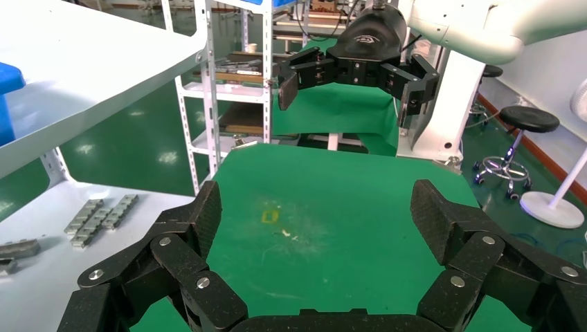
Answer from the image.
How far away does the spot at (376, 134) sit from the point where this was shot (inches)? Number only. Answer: 63.1
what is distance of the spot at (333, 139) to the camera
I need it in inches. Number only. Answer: 68.8
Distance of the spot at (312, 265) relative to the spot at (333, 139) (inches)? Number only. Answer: 50.9
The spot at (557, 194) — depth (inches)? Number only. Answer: 88.4
